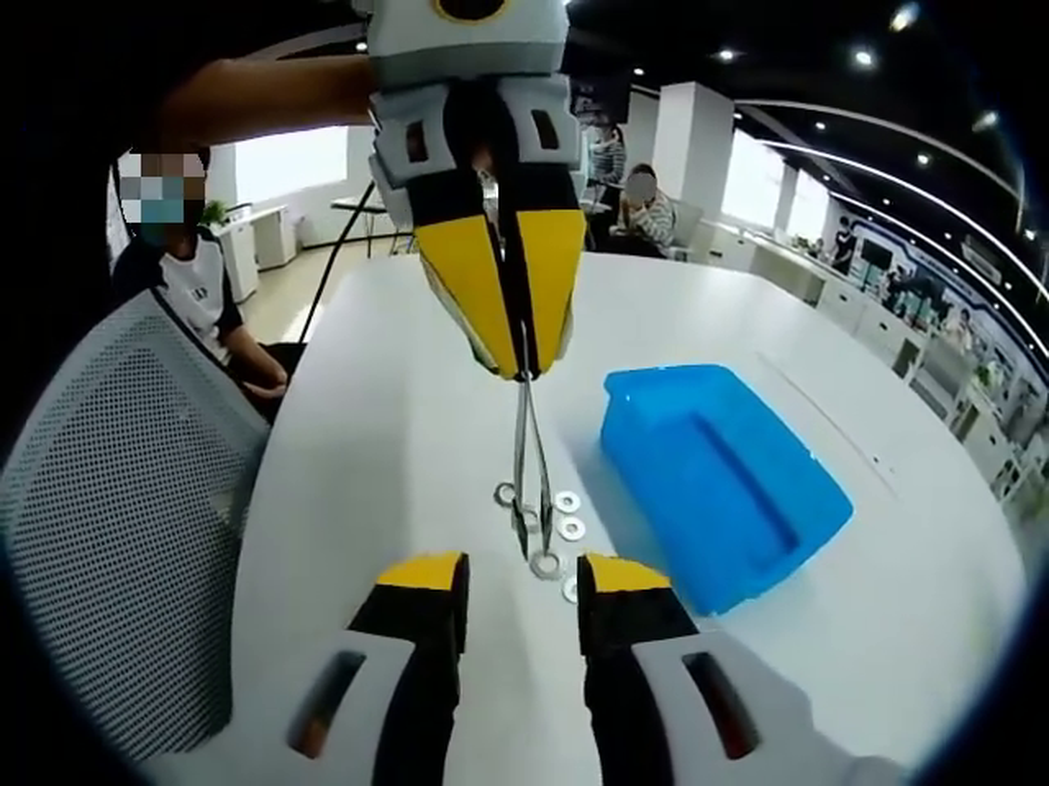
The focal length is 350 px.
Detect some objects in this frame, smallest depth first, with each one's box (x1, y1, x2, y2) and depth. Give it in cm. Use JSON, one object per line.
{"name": "metal washer", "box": [562, 575, 579, 604], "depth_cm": 16.2}
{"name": "metal washer", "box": [557, 516, 587, 542], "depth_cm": 19.2}
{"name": "blue plastic bin", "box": [602, 365, 854, 614], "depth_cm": 20.6}
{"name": "metal washer", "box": [554, 491, 582, 514], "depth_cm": 20.7}
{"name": "metal washer", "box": [493, 481, 516, 509], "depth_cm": 20.8}
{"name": "gray mesh chair", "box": [669, 200, 703, 262], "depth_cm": 195.7}
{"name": "white cabinet", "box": [252, 208, 295, 270], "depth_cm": 263.3}
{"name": "white cabinet", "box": [708, 226, 756, 272], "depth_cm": 267.9}

